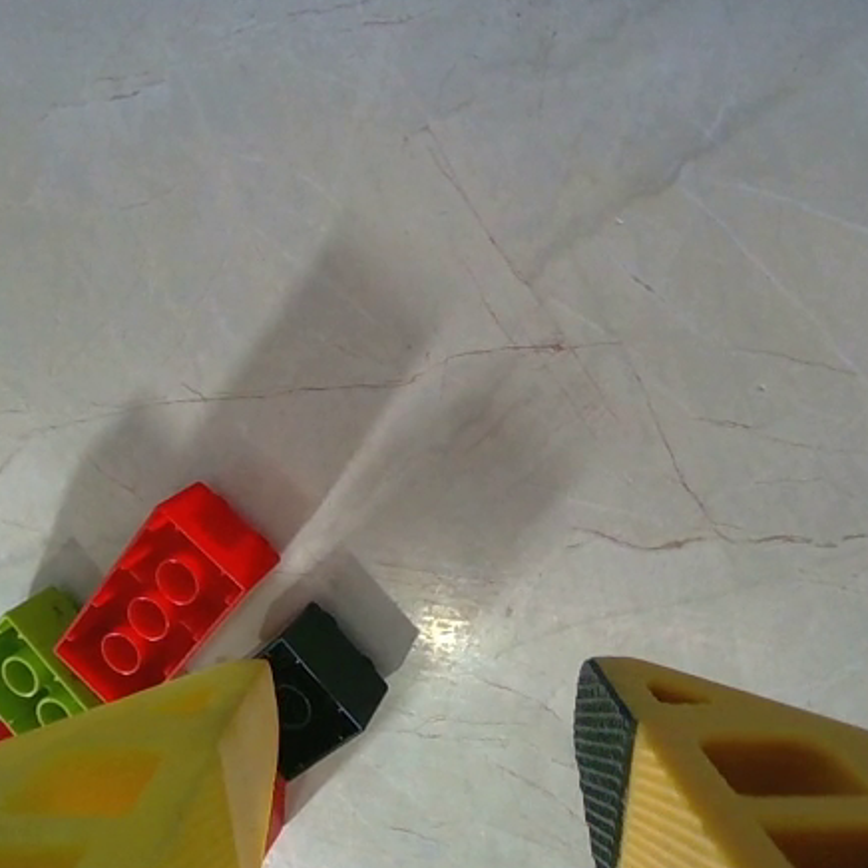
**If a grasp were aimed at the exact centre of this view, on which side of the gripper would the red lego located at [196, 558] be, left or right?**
left

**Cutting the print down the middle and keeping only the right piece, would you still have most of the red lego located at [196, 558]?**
no

